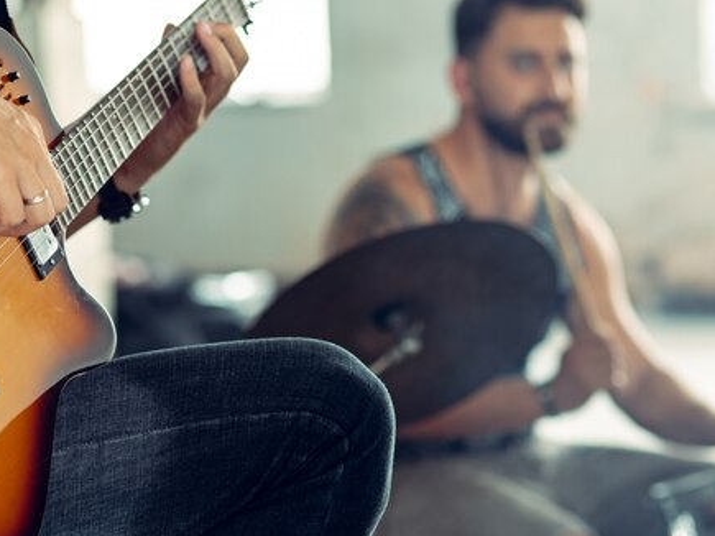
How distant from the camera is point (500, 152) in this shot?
3.33 meters

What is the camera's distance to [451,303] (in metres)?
2.44

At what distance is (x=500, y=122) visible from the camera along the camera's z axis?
11.0ft

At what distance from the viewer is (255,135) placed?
8383 mm

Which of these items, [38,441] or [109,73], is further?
[109,73]

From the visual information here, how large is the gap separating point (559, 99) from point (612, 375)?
721 mm

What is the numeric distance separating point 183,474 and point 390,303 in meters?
1.00

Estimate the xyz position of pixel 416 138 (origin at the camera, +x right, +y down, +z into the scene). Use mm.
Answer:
(311, -678, 8028)

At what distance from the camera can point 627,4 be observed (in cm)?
755

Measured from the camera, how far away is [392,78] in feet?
26.6

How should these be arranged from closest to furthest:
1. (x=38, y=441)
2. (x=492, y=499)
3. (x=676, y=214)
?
(x=38, y=441), (x=492, y=499), (x=676, y=214)

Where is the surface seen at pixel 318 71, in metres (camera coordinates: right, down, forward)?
(-0.22, -1.08, 8.40)

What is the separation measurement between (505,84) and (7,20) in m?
1.95

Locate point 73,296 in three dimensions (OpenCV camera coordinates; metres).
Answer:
(-0.28, 0.03, 1.47)

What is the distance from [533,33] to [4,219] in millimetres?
2289

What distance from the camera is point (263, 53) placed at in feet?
27.5

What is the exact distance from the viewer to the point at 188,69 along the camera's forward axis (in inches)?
68.5

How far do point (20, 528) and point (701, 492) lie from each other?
1601 millimetres

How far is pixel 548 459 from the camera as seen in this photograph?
9.90 ft

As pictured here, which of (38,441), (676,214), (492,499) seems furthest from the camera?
(676,214)

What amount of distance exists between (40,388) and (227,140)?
7109 mm

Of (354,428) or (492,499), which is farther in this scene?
(492,499)

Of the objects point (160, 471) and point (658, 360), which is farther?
point (658, 360)
